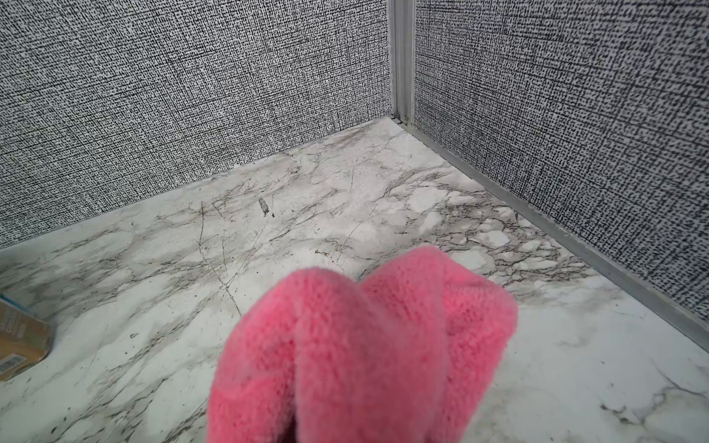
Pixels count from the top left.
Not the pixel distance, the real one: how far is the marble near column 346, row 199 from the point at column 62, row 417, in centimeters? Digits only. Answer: 35.5
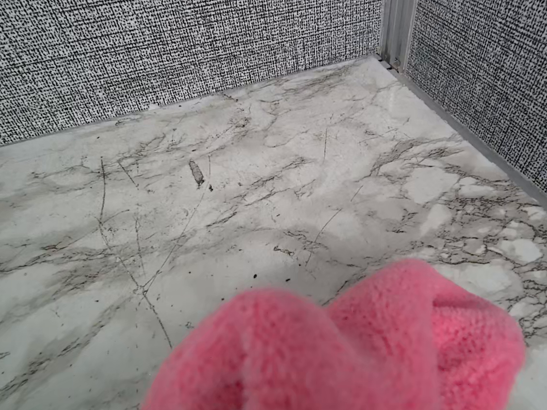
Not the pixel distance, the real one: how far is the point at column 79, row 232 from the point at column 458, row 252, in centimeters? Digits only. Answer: 35.0
